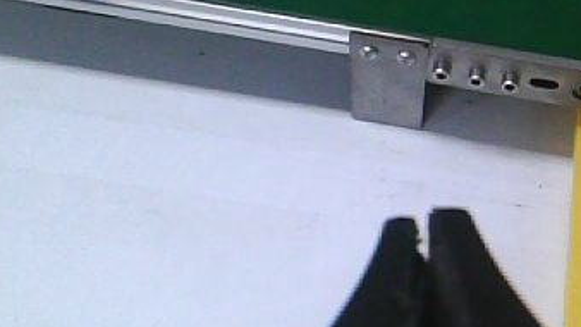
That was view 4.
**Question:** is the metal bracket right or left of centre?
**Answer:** Right.

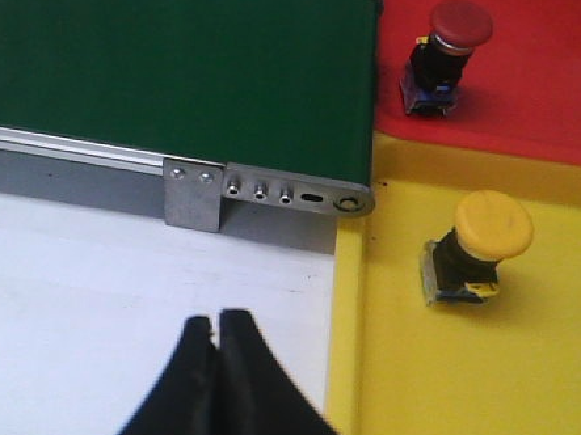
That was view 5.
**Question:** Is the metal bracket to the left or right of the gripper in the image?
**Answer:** Left.

